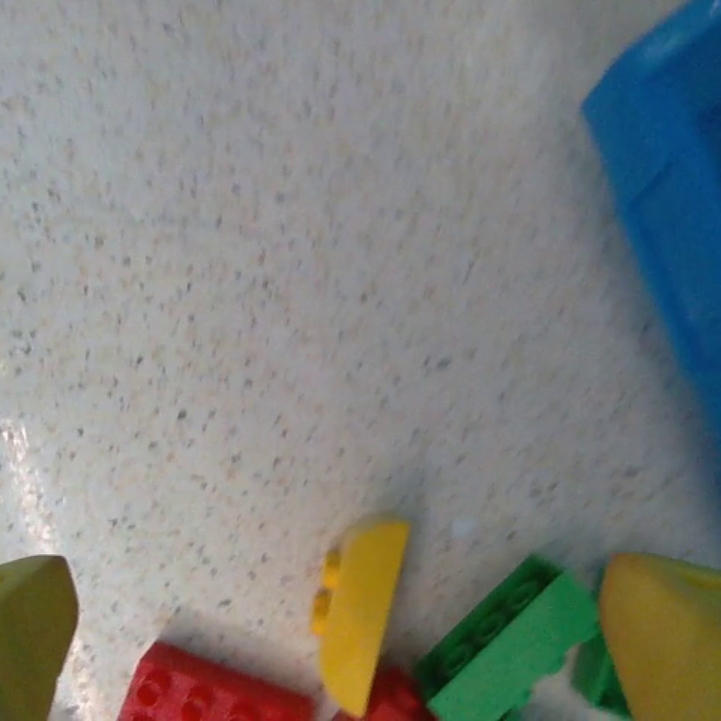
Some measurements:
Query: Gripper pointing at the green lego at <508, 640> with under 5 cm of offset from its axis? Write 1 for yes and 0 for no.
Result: 0
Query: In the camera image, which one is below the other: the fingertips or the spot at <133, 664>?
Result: the spot at <133, 664>
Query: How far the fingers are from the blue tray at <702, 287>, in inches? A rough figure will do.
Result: 7
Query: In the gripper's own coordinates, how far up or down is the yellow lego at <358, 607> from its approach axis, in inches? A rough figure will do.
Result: 3 down
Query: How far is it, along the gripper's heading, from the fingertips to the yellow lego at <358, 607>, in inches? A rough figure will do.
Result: 3
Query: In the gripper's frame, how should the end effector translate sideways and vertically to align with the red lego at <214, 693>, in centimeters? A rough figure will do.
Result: 4 to the left, then 12 down
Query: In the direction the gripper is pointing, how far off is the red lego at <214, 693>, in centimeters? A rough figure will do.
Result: 6
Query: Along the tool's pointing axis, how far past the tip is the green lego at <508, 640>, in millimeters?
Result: 65
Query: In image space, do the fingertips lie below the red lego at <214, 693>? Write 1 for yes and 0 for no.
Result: 0
